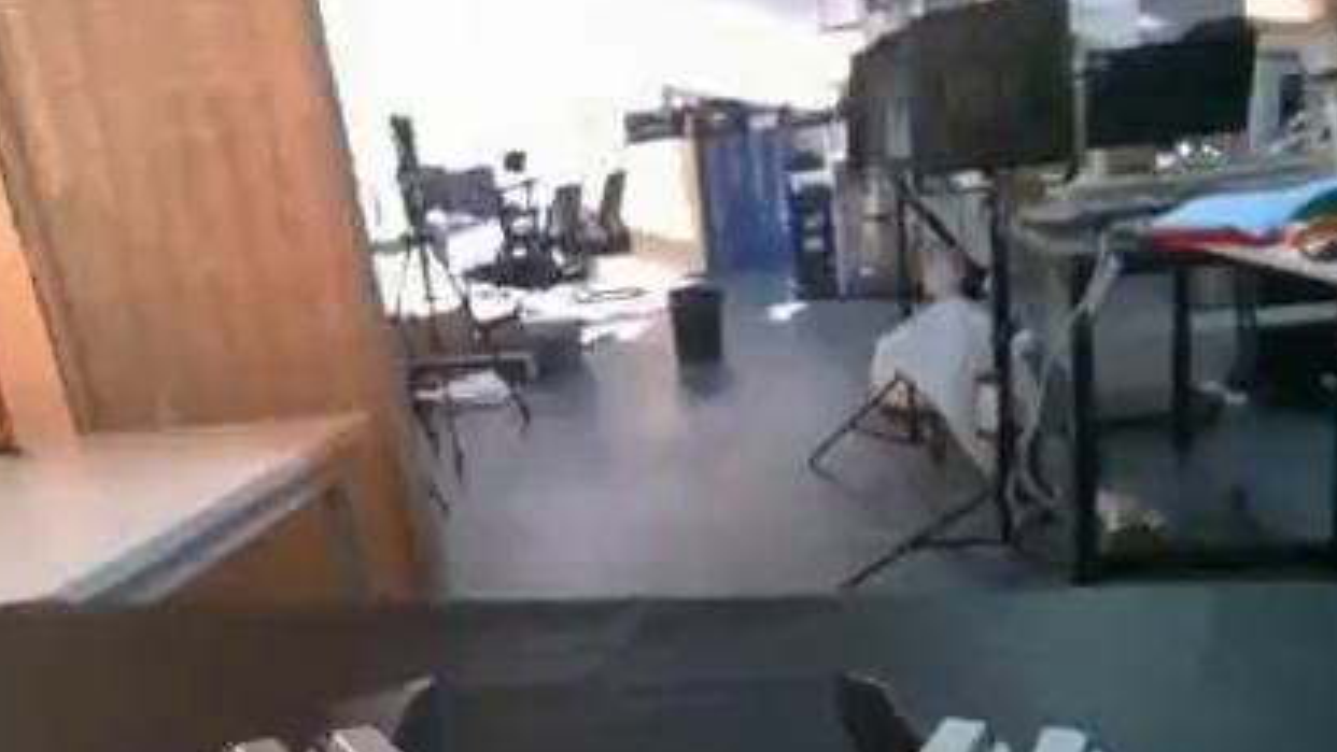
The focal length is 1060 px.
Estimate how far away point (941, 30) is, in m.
2.148
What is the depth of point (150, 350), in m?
1.618
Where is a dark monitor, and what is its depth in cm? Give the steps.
Location: (1170, 91)
Opposite edges: (1163, 46), (1179, 138)
Size in pixels = √((1179 − 1163)² + (138 − 46)²) = 93 px
Actual size ≈ 34.4 cm
Distance = focal length × actual size ÷ size in pixels = 1060 × 34.4 ÷ 93 = 392.1 cm
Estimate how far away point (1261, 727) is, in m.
0.443
